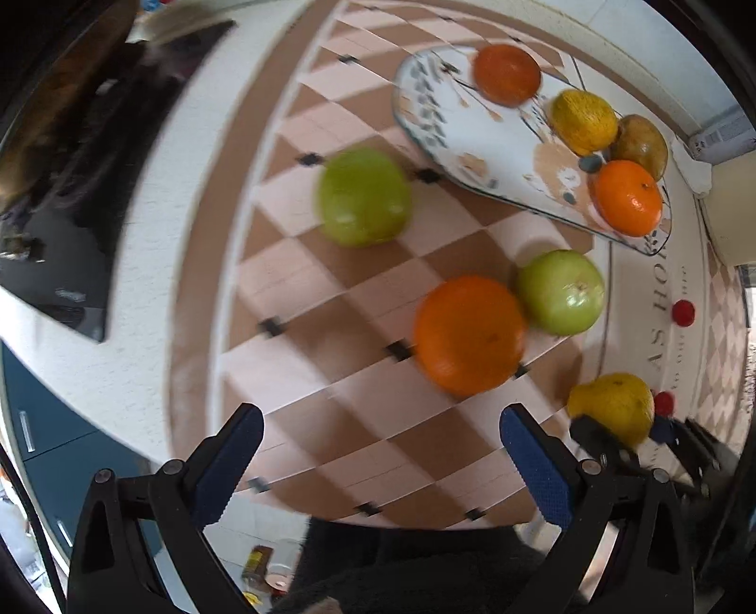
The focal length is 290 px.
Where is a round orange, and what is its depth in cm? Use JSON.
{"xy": [471, 327], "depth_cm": 13.4}
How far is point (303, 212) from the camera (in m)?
0.179
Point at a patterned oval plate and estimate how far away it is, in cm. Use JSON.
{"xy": [500, 152], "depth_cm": 17.4}
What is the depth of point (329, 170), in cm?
13.6
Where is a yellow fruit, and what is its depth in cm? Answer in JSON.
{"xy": [620, 401], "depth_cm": 12.4}
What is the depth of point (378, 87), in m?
0.179
